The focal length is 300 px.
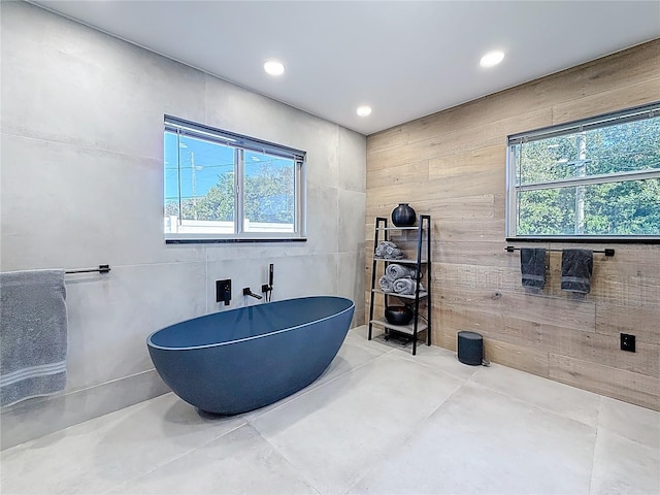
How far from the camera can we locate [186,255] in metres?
2.40

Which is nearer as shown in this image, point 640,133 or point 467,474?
point 467,474

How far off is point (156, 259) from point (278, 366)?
47.7 inches

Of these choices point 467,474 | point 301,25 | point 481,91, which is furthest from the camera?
point 481,91

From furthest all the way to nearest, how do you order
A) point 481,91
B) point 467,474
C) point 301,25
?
point 481,91 > point 301,25 > point 467,474

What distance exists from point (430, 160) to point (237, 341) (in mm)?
2712

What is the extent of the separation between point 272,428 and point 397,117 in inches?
126

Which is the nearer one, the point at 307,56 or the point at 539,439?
the point at 539,439

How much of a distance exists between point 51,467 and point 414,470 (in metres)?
1.90

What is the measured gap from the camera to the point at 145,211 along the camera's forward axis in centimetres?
218

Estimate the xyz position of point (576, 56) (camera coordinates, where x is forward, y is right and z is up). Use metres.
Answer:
(2.25, 1.86, 1.44)

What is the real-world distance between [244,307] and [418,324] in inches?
74.5

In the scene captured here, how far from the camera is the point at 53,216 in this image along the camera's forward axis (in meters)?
1.83

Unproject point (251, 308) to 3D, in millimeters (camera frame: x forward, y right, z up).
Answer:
(2697, -711, -553)

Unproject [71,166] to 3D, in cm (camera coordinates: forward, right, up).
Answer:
(189, -163, 51)

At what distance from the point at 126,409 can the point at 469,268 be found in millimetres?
3113

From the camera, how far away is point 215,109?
2539mm

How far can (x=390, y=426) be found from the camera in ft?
6.30

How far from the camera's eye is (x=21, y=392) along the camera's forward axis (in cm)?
164

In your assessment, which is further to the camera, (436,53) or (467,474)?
(436,53)

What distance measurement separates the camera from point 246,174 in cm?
288

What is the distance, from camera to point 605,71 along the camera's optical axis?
2.24 m

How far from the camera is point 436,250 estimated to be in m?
3.27
